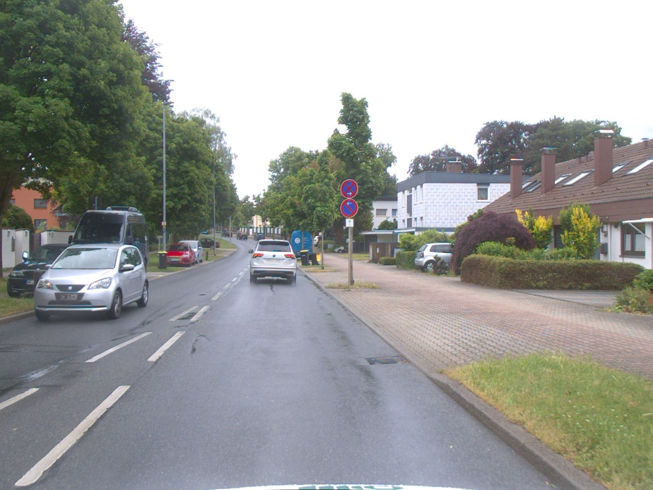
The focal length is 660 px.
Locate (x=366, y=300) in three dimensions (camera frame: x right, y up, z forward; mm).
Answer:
(1016, -1355, 16786)

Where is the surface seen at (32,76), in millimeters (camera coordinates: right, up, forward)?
(-9039, 4935, 20103)

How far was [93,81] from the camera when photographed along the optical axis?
2087cm

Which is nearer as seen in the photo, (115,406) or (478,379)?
(115,406)

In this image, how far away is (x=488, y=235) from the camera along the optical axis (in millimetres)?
29627

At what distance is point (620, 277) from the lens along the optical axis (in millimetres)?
21861

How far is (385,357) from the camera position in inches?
351

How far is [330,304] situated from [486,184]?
4421 centimetres

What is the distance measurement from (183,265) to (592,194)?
21.3 meters

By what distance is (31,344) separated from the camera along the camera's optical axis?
989 cm

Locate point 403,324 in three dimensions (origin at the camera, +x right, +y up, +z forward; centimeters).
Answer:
(137, -137, 1189)

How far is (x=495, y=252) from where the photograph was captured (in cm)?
2277

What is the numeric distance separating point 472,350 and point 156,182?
3757 centimetres

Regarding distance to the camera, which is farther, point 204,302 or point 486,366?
point 204,302

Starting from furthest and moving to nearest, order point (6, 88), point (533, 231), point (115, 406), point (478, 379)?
point (533, 231) > point (6, 88) > point (478, 379) > point (115, 406)

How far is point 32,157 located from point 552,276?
18.4 metres

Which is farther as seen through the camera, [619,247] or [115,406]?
[619,247]

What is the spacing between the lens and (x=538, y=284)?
2163 centimetres

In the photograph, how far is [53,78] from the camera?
20.3m

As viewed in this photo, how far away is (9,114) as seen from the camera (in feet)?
64.4

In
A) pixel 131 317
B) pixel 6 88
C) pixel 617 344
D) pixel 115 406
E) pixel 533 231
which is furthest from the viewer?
pixel 533 231

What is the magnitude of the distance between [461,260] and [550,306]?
1587 centimetres

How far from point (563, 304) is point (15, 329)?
11.4m
